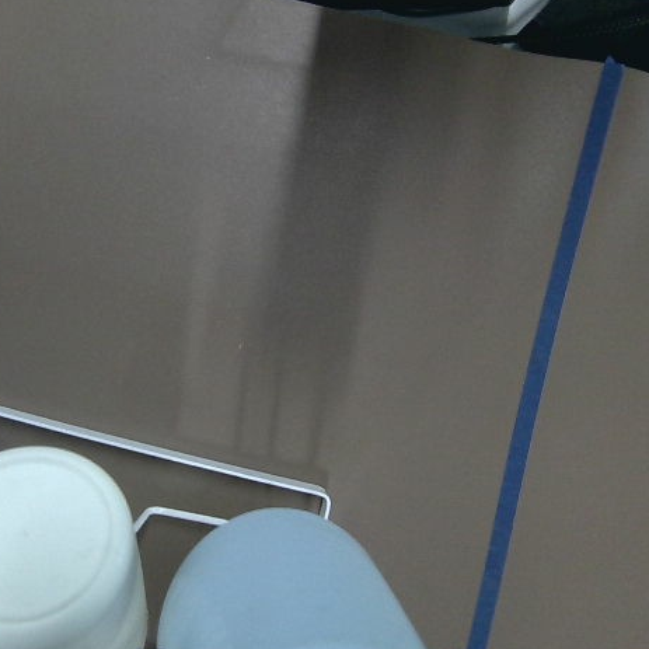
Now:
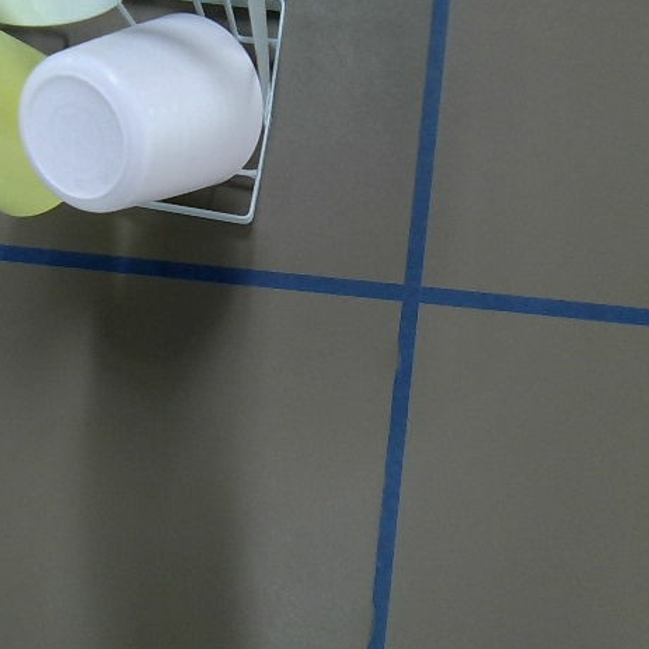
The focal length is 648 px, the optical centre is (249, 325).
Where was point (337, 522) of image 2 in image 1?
out of view
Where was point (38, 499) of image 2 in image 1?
out of view
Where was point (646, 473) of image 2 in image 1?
out of view
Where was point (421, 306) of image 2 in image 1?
out of view
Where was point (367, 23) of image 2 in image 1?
[421, 515]
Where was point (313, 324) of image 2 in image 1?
out of view
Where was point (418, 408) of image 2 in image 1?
out of view
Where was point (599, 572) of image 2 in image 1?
out of view
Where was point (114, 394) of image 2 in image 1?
out of view
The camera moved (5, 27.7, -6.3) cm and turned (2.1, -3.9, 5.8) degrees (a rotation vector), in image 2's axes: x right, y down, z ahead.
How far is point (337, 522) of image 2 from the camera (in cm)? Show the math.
In image 1: out of view, so can't triangulate
Depth ≈ 37.4 cm
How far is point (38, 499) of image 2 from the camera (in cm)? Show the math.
In image 1: out of view, so can't triangulate
Depth ≈ 38.2 cm
